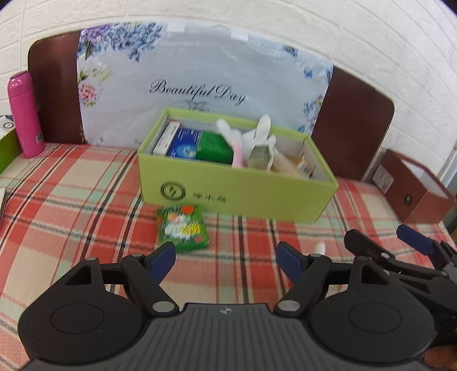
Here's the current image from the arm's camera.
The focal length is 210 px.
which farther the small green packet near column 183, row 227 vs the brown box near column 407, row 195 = brown box
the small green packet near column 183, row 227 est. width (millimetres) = 59
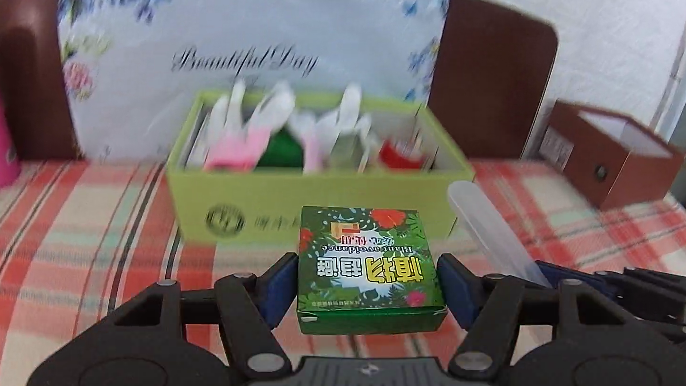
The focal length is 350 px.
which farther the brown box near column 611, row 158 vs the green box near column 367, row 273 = brown box
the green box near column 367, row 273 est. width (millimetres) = 53
